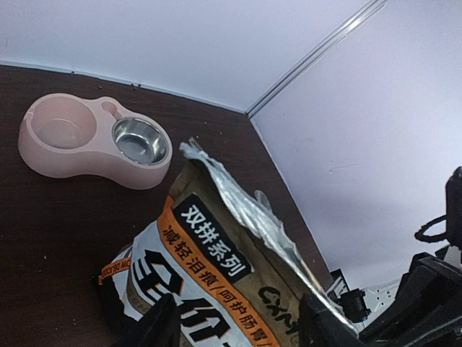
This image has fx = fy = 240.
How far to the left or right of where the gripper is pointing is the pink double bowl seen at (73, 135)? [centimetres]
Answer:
30.9 centimetres to the left to line up with the pink double bowl seen at (73, 135).
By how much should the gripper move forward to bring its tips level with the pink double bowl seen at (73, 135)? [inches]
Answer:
Still 12.3 inches.
